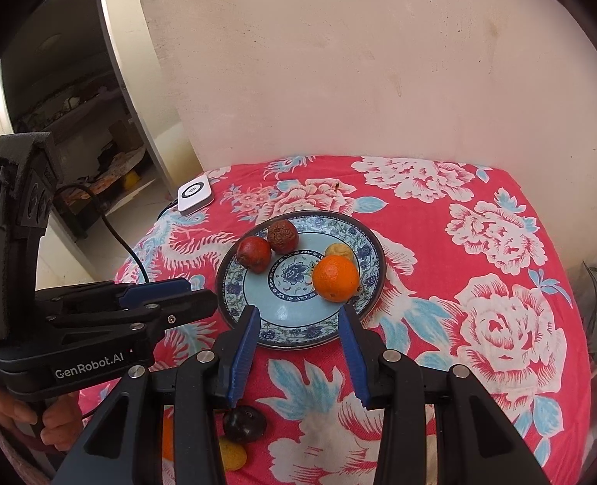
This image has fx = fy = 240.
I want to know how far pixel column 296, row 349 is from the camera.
~0.147 m
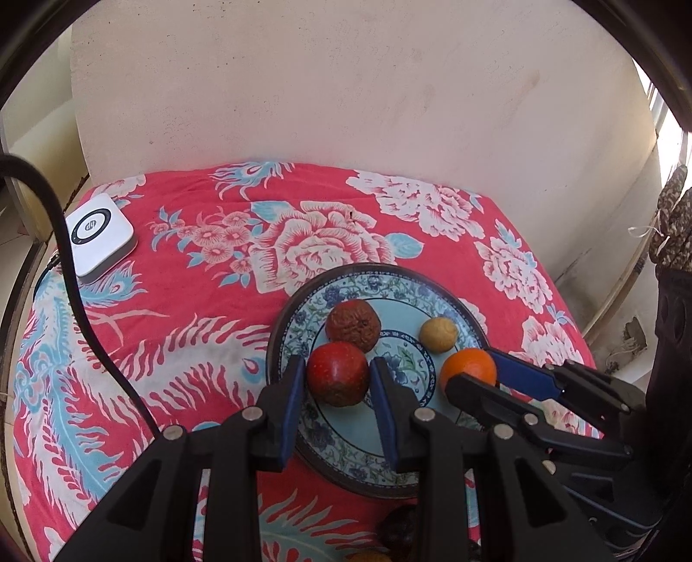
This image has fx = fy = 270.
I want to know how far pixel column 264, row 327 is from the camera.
~0.149 m
